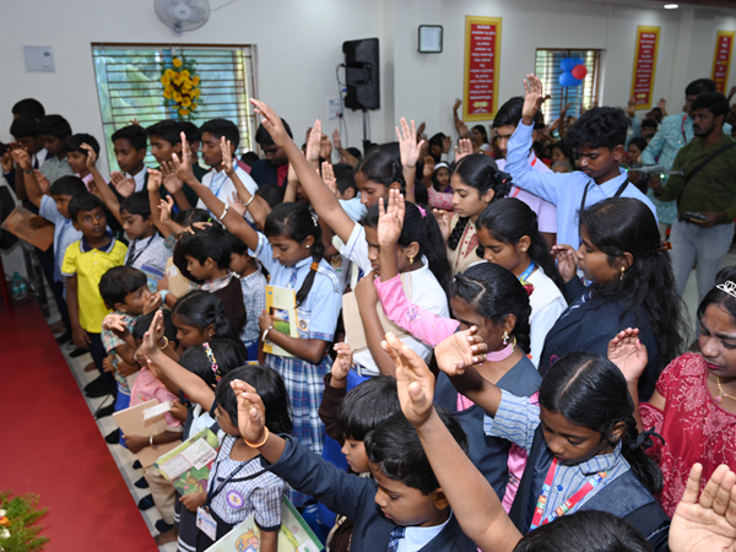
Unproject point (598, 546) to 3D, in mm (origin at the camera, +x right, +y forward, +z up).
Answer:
(327, 790, -384)

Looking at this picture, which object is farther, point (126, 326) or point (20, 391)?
point (20, 391)

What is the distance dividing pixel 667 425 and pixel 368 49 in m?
5.40

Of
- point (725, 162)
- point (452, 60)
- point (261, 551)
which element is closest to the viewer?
point (261, 551)

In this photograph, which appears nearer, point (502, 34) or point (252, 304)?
point (252, 304)

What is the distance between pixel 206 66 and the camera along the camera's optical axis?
5792 millimetres

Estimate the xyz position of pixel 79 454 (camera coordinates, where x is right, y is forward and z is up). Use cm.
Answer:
(-145, 284, -89)

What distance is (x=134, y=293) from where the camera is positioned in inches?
104

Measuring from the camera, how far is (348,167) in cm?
373

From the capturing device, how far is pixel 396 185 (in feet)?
7.34

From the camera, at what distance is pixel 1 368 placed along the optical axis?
3.68m

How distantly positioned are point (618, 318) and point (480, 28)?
6.72 meters

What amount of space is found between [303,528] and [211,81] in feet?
17.4

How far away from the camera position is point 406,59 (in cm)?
643

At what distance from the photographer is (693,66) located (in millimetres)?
10133

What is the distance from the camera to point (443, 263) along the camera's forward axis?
2118mm

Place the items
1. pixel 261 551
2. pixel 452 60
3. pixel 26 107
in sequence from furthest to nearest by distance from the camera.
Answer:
pixel 452 60
pixel 26 107
pixel 261 551

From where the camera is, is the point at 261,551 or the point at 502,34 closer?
the point at 261,551

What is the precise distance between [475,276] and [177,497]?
1.49 metres

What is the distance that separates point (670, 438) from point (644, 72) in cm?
1004

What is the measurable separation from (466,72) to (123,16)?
4.19 m

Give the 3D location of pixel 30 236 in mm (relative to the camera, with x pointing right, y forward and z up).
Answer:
(-2258, 3790, 267)

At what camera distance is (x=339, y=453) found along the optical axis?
2067 mm
